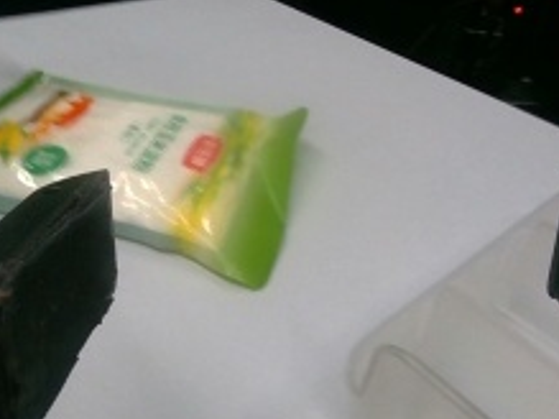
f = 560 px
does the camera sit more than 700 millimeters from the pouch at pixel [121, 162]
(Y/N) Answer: N
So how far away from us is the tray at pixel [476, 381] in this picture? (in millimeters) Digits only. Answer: 247
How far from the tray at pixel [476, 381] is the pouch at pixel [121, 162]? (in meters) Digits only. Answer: 0.219
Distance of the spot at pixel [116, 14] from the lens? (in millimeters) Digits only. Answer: 601
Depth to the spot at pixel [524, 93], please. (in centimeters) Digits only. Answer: 205.0
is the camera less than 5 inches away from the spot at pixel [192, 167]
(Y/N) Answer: N
